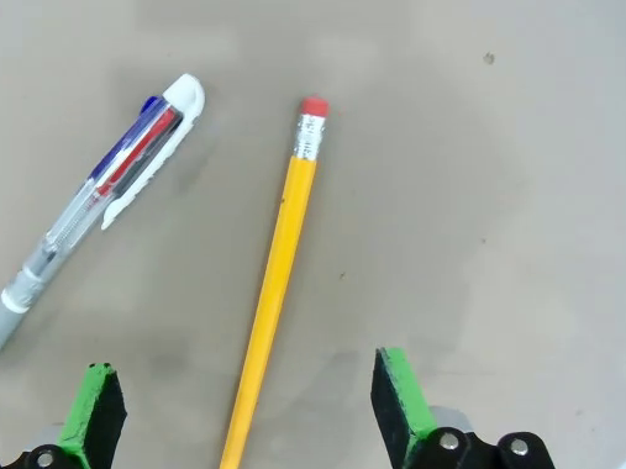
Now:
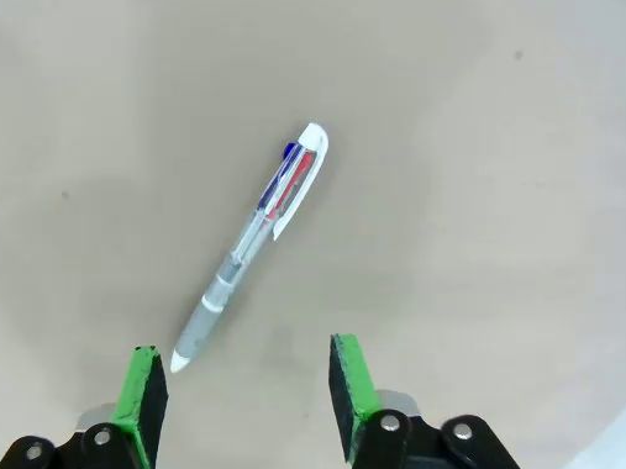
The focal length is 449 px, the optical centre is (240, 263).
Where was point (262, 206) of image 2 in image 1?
[94, 179]
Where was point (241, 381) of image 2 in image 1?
[48, 421]
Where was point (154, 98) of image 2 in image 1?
[6, 7]
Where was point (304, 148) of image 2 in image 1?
[167, 105]
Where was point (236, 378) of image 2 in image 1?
[42, 414]
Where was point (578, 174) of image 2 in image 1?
[540, 241]
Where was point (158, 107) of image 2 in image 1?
[6, 20]
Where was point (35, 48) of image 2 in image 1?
out of view
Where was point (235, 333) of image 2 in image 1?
[43, 353]
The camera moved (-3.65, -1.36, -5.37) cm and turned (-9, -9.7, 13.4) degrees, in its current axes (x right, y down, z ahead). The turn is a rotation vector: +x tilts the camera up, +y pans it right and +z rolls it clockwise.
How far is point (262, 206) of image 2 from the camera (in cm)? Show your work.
Same point in image 1: (94, 179)
Lens distortion: too large to triangulate
Estimated depth ≈ 17.7 cm
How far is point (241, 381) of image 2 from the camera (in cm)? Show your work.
Same point in image 1: (48, 421)
Lens distortion: too large to triangulate
Estimated depth ≈ 24.1 cm
